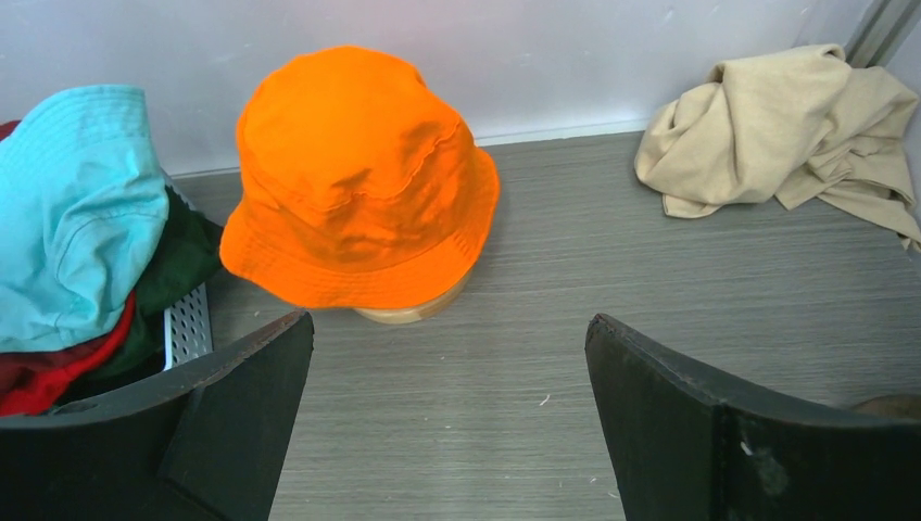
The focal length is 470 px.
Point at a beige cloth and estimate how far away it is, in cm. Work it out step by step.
Position in the image: (782, 130)
Opposite edges: (655, 117), (905, 152)
Apparent size = sqrt((905 - 655)**2 + (152 - 117)**2) = 252 px
Physical size ~ 23.4 cm
Distance = focal length * physical size / apparent size = 470 * 23.4 / 252 = 43.6 cm
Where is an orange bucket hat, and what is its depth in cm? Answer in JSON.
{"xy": [360, 179], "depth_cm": 30.7}
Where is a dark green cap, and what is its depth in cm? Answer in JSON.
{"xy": [175, 266], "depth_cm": 42.5}
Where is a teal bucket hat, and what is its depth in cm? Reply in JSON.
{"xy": [66, 228], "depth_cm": 37.9}
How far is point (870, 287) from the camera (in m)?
0.410
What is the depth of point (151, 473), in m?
0.071
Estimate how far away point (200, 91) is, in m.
0.544
